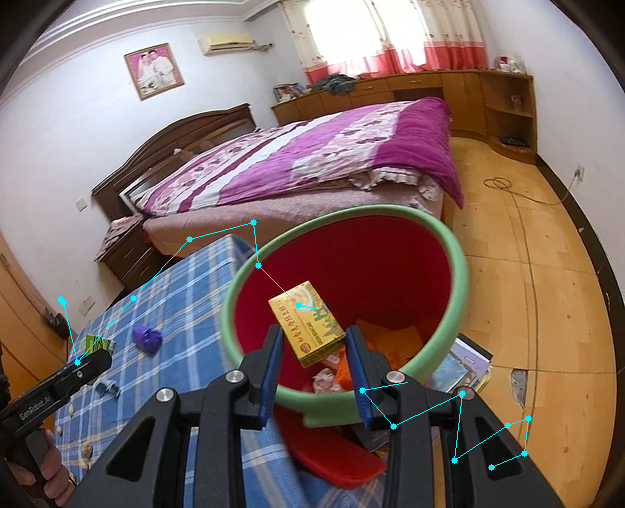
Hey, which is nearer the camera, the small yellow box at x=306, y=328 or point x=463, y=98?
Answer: the small yellow box at x=306, y=328
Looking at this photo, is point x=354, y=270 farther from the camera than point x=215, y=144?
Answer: no
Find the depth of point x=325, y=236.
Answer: 12.8 inches
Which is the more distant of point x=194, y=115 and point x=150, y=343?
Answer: point x=194, y=115
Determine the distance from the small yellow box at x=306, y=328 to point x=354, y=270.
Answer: 9.6 inches
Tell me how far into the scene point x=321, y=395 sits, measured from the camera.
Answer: 6.0 inches
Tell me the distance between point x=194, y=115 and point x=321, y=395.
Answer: 107.7 inches
